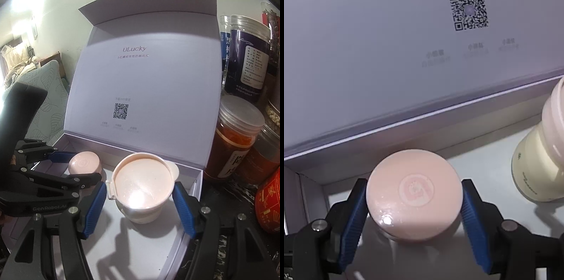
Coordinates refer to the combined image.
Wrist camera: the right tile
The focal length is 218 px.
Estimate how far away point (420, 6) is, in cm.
8.5
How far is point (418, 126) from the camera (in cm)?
11.0
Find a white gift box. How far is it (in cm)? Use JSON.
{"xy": [305, 199], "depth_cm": 10.8}
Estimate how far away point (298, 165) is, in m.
0.103
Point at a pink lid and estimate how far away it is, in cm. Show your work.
Location: (413, 199)
Edge pixels: (365, 195), (462, 195)
Size in the image = 462 − 365 = 97 px
Physical size ≈ 4.9 cm
Distance from the camera = focal length × physical size ÷ size in the image = 218 × 4.9 ÷ 97 = 11.0 cm
